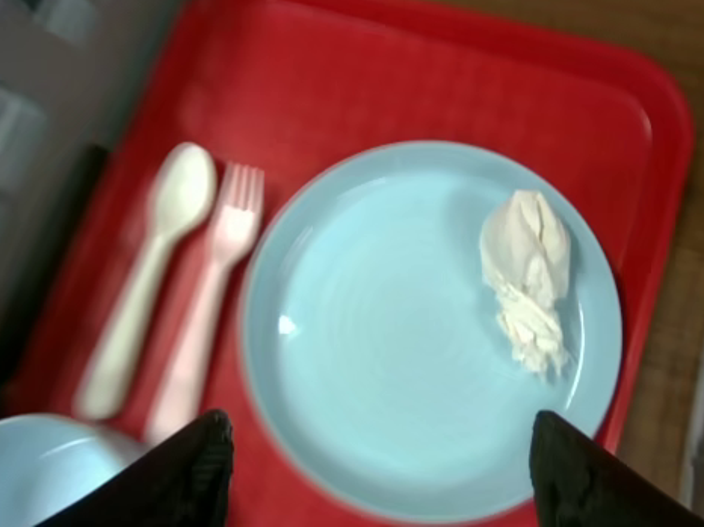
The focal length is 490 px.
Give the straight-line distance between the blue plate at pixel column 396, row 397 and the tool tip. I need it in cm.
The blue plate at pixel column 396, row 397 is 16.5 centimetres away.
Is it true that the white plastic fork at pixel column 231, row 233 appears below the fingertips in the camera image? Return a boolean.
False.
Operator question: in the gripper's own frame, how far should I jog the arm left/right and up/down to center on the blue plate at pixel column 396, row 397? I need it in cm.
To center the blue plate at pixel column 396, row 397 on the tool axis, the gripper moves 0.8 centimetres right and 10.3 centimetres down.
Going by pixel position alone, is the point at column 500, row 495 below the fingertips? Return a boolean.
True.
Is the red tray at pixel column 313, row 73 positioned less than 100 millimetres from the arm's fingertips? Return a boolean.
false
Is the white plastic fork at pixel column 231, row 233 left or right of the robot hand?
I'm going with left.
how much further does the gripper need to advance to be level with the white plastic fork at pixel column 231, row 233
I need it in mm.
Roughly 185 millimetres.
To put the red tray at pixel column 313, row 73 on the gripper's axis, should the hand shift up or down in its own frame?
In the gripper's own frame, pointing straight at the red tray at pixel column 313, row 73 requires the gripper to move up.
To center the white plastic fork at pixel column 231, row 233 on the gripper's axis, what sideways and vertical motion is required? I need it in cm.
Move the gripper 8.5 centimetres left and 3.3 centimetres down.
